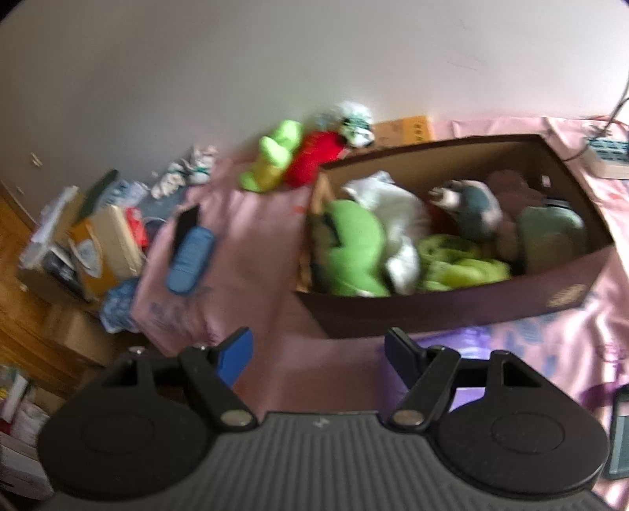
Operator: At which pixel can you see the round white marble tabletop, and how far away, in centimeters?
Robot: I can't find the round white marble tabletop in this picture.
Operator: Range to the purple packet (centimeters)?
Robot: 22.5 centimeters
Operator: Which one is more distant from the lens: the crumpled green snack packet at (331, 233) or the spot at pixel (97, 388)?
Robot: I don't see the crumpled green snack packet anywhere in the frame.
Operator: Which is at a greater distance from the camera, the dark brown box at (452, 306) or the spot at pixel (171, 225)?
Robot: the spot at pixel (171, 225)
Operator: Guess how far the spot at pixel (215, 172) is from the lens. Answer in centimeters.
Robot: 72.4 centimeters
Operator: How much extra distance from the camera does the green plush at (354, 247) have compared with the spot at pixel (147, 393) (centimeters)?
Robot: 21.6 centimeters
